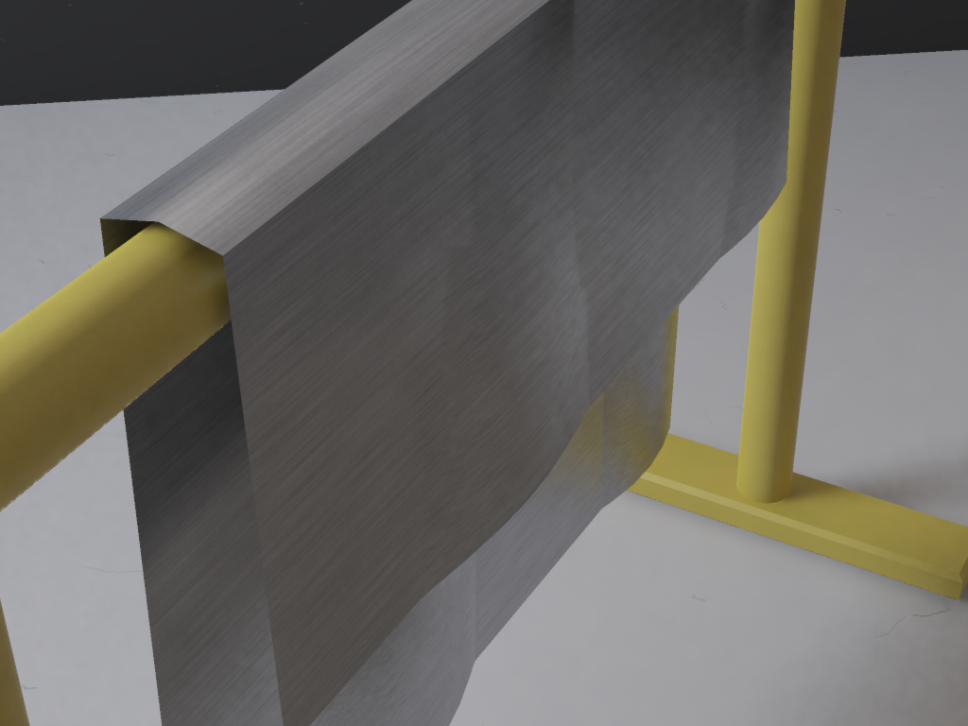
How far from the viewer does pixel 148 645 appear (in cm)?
60.3

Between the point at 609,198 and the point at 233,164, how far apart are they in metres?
0.129

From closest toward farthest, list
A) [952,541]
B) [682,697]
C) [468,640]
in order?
[468,640], [682,697], [952,541]

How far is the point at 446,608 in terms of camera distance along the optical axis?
44.8 cm

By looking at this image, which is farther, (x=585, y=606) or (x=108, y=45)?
(x=108, y=45)

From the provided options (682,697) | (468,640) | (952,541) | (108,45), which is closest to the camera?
(468,640)

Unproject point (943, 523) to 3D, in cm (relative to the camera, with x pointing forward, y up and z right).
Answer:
(63.1, -5.8, 16.6)

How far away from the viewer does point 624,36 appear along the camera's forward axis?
38.1 cm

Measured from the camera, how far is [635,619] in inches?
24.01

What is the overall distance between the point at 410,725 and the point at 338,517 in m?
0.139

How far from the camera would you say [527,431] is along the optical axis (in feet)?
1.253

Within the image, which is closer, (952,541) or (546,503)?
(546,503)

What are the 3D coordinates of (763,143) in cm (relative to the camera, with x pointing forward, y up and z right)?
(47.7, 6.0, 7.6)

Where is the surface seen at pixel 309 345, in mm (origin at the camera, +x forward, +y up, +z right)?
(298, 3, -30)

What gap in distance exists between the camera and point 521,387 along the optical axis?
1.228 ft

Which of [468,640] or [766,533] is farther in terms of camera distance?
[766,533]

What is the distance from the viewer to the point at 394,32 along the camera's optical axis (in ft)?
1.083

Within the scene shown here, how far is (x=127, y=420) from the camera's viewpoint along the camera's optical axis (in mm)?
303

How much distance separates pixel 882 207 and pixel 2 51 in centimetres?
46.3

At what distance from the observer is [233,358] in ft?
1.077

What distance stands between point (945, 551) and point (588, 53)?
12.50 inches

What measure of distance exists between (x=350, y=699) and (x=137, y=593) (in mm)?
226

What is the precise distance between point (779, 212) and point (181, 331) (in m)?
0.340
